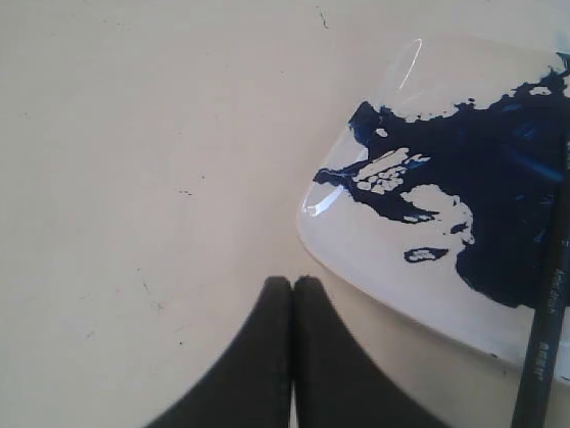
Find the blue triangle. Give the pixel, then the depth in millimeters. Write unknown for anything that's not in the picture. unknown
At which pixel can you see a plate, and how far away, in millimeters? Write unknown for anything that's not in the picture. (390,265), 271 mm
